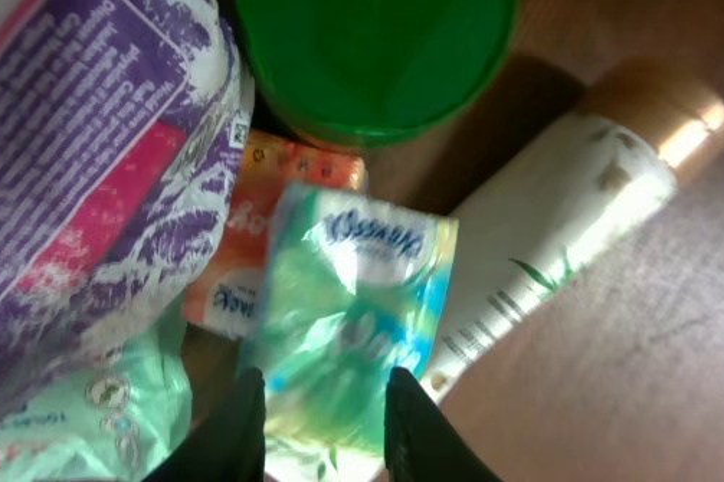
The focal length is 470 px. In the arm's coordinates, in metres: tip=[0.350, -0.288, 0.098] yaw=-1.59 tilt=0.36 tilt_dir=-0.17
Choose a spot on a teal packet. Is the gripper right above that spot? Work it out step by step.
Teal packet: pixel (360, 251)
Spot straight below the gripper: (312, 338)
Gap right in the image ≈ 0.013 m
Gap up in the image ≈ 0.024 m
Image right, in the arm's axes = (cos(yaw), sin(yaw)) = (cos(-1.59), sin(-1.59)) = (-0.019, -1.000)
Image up, in the arm's axes = (-sin(yaw), cos(yaw)) = (1.000, -0.019)
Move = gap right × image right + gap up × image up = 0.013 × (-0.019, -1.000) + 0.024 × (1.000, -0.019) = (0.024, -0.013) m
Target = tip + move = (0.350, -0.288) + (0.024, -0.013) = (0.374, -0.301) m
Distance to move = √(0.024² + (-0.013)²) = 0.027 m
Lined up (within 0.02 m)? 0.027 ≥ 0.02, so no
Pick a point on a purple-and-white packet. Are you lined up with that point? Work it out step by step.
Purple-and-white packet: pixel (59, 84)
Spot straight below the gripper: (312, 338)
Gap right in the image ≈ -0.038 m
Gap up in the image ≈ 0.055 m
Image right, in the arm's axes = (cos(yaw), sin(yaw)) = (cos(-1.59), sin(-1.59)) = (-0.019, -1.000)
Image up, in the arm's axes = (-sin(yaw), cos(yaw)) = (1.000, -0.019)
Move = gap right × image right + gap up × image up = -0.038 × (-0.019, -1.000) + 0.055 × (1.000, -0.019) = (0.056, 0.037) m
Target = tip + move = (0.350, -0.288) + (0.056, 0.037) = (0.406, -0.251) m
Distance to move = √(0.056² + 0.037²) = 0.067 m
Lined up (within 0.02 m)? 0.067 ≥ 0.02, so no
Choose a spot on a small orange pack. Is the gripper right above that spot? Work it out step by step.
Small orange pack: pixel (281, 160)
Spot straight below the gripper: (312, 338)
Gap right in the image ≈ -0.010 m
Gap up in the image ≈ 0.050 m
Image right, in the arm's axes = (cos(yaw), sin(yaw)) = (cos(-1.59), sin(-1.59)) = (-0.019, -1.000)
Image up, in the arm's axes = (-sin(yaw), cos(yaw)) = (1.000, -0.019)
Move = gap right × image right + gap up × image up = -0.010 × (-0.019, -1.000) + 0.050 × (1.000, -0.019) = (0.050, 0.009) m
Target = tip + move = (0.350, -0.288) + (0.050, 0.009) = (0.400, -0.279) m
Distance to move = √(0.050² + 0.009²) = 0.051 m
Lined up (within 0.02 m)? 0.051 ≥ 0.02, so no
